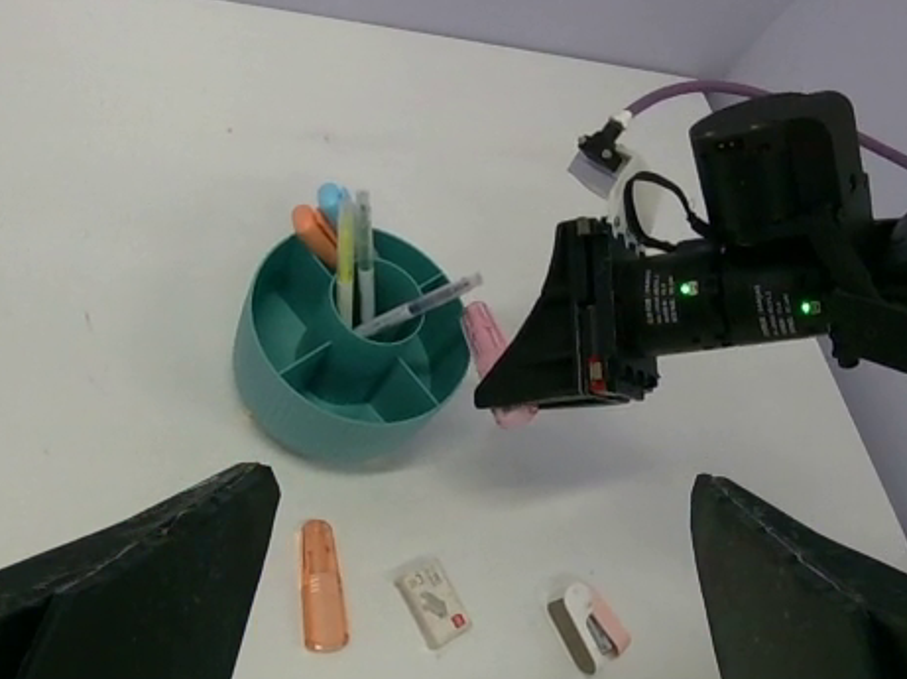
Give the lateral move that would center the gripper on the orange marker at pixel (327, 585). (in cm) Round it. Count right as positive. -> -11
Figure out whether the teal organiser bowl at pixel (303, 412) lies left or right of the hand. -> left
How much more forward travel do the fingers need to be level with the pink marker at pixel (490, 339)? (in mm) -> 248
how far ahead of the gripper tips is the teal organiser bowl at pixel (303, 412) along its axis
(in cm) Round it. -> 21
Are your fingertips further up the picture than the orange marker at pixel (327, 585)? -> yes
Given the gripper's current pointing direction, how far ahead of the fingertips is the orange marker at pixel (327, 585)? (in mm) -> 143
